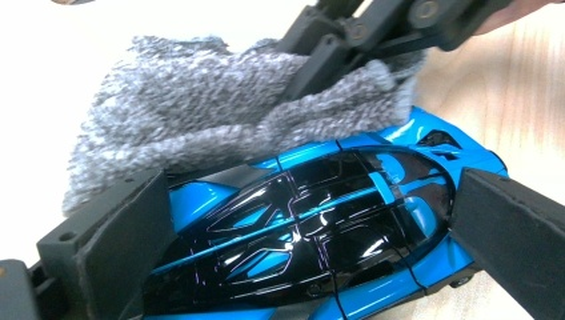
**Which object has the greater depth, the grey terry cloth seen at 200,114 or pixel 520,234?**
The grey terry cloth seen at 200,114, it's more distant.

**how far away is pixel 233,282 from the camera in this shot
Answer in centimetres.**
Its depth is about 8.2 cm.

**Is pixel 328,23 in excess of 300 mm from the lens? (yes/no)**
no

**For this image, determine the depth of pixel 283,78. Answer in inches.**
4.3 in, roughly.

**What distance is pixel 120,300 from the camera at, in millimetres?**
Depth: 60 mm.

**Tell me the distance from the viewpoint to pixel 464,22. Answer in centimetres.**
8.2 cm.

